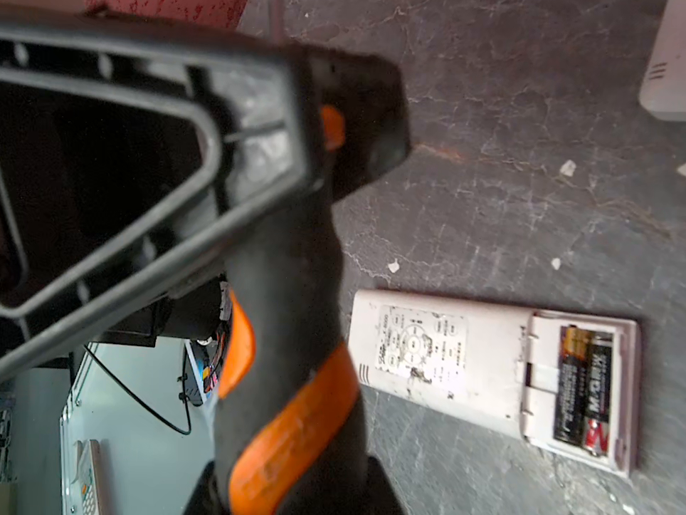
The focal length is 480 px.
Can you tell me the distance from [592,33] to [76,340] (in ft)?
0.869

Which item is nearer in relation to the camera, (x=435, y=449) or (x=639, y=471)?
(x=639, y=471)

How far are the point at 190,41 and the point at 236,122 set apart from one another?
11 millimetres

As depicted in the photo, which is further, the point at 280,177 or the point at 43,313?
the point at 43,313

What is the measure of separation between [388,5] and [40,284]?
349mm

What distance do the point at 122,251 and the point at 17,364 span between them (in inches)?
1.33

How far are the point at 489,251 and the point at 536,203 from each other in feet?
0.110

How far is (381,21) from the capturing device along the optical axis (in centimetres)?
36.8

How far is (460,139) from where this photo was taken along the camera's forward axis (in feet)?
0.974

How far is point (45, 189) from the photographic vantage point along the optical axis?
83mm

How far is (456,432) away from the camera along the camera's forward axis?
27.3 cm

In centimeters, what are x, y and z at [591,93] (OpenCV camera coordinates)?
(11.8, -7.5, 24.4)

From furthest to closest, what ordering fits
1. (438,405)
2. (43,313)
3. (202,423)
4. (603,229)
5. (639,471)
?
(202,423) > (438,405) > (603,229) > (639,471) > (43,313)

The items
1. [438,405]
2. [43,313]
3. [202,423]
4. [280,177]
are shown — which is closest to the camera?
[280,177]

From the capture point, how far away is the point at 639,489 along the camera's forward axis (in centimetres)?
21.1

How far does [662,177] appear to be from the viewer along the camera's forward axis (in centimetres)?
21.8

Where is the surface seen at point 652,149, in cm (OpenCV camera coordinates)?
(13.1, -4.5, 22.2)

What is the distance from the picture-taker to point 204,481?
0.268ft

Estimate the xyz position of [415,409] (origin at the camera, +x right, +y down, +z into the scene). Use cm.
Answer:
(4.0, 8.1, 29.4)

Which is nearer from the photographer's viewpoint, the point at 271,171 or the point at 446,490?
the point at 271,171

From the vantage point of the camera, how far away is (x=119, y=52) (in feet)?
0.199

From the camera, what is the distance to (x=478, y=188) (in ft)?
0.929

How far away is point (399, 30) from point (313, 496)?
339mm
